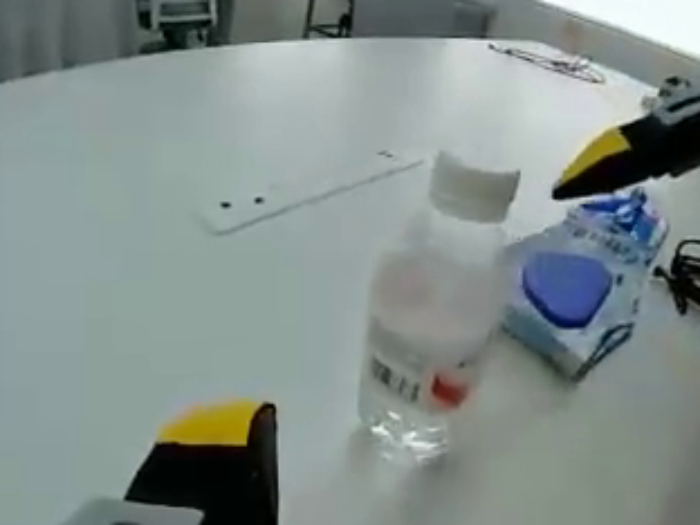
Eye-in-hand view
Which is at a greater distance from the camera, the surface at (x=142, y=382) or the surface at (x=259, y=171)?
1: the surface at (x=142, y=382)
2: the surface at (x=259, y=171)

2

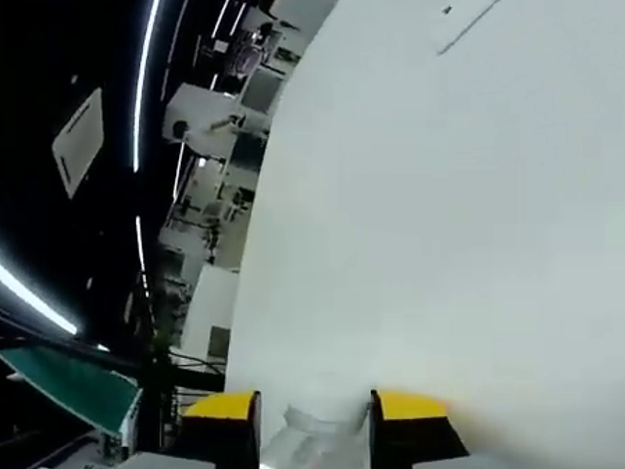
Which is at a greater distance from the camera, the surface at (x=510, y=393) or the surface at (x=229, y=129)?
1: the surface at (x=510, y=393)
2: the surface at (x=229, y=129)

2

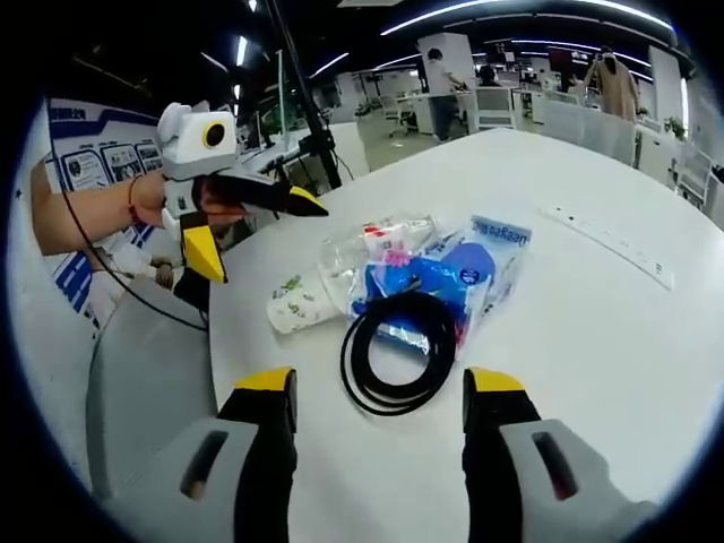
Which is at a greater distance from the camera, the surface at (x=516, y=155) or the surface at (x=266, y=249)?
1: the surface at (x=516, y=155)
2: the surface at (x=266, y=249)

1

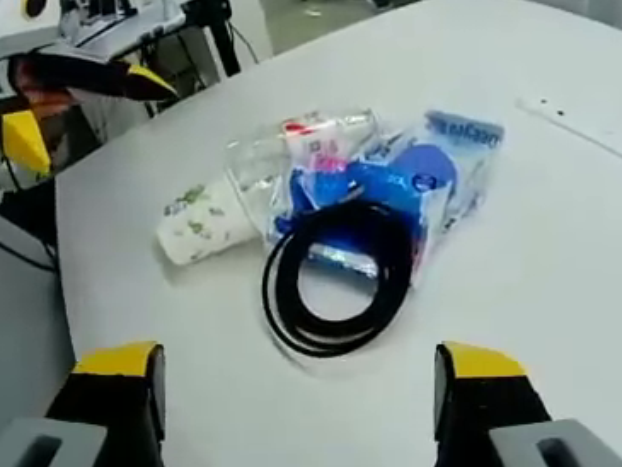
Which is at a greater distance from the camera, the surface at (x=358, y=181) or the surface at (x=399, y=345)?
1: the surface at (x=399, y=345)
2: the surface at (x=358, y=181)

2

